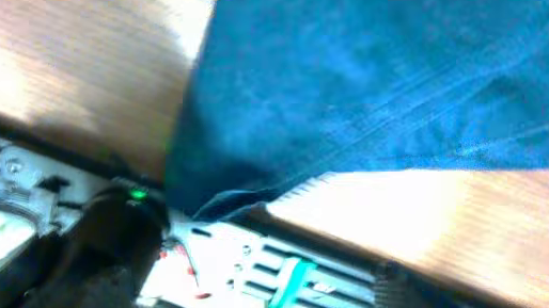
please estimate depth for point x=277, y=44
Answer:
Roughly 0.225 metres
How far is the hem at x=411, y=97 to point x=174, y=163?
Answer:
Roughly 0.172 metres
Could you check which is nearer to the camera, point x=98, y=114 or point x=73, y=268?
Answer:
Point x=73, y=268
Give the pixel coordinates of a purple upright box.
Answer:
No purple upright box in view, so I can't say.
